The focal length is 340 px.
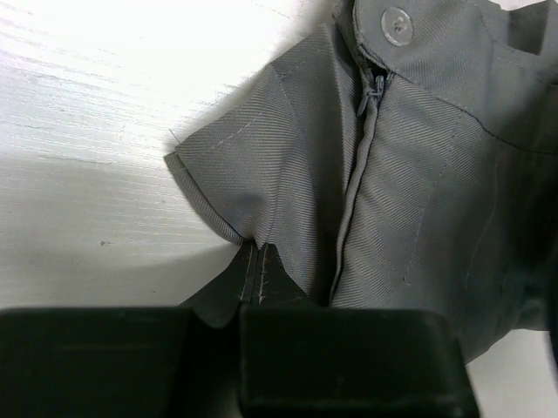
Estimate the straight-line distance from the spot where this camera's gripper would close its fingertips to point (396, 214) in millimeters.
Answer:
67

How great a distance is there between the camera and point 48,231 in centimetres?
11.4

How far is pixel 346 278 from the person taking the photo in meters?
0.154

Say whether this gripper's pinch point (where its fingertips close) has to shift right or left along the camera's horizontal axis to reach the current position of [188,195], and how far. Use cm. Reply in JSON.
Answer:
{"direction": "left", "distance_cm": 2.7}

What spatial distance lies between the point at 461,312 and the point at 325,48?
168mm

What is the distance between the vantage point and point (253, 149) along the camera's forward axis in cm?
13.4

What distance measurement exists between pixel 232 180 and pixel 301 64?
56 millimetres

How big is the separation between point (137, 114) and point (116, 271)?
58mm

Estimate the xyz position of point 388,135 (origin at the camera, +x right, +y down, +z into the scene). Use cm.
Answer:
(5.2, -3.4, 15.2)

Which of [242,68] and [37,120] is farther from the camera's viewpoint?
[242,68]

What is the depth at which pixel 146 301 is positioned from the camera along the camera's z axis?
13.5 centimetres

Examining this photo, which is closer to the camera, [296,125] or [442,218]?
[296,125]

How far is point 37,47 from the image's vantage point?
10.3cm

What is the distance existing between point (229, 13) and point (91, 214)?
0.090 m

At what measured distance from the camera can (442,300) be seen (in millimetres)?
192

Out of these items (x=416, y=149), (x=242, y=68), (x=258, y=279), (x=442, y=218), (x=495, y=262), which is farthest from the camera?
(x=495, y=262)

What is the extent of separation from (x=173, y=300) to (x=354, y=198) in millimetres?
89

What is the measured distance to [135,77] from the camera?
0.384 ft

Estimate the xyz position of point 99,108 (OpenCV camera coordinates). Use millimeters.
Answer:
(-58, -35, 114)

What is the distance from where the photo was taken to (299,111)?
5.61 inches

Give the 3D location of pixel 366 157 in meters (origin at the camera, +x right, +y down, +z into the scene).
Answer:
(0.041, -0.024, 0.150)

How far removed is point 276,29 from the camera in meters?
0.137

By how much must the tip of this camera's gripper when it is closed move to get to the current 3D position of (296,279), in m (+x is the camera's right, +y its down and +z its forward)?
(0.016, 0.013, 0.005)

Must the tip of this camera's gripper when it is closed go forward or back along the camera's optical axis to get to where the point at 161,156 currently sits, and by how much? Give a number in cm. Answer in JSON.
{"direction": "back", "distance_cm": 2.3}

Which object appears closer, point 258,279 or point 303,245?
point 258,279

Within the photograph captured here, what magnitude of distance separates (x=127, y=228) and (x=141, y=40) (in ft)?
0.217

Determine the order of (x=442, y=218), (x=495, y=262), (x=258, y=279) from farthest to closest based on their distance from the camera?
(x=495, y=262)
(x=442, y=218)
(x=258, y=279)
